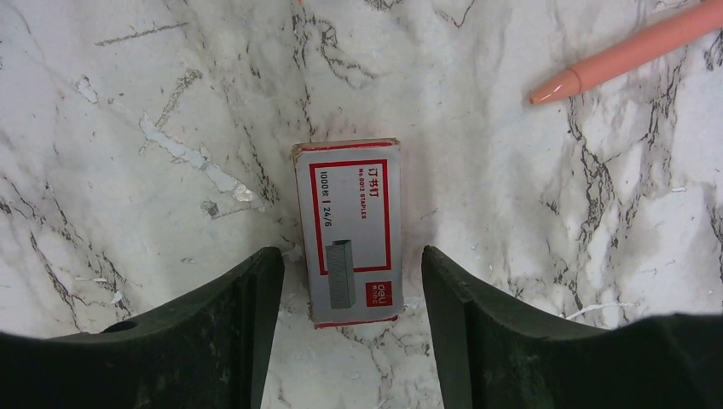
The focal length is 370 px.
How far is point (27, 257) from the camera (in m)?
0.146
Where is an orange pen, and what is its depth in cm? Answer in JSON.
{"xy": [666, 36], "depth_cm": 13.1}
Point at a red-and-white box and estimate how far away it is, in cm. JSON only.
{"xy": [347, 170], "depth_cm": 13.1}
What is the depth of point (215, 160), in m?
0.141
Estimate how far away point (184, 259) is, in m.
0.151
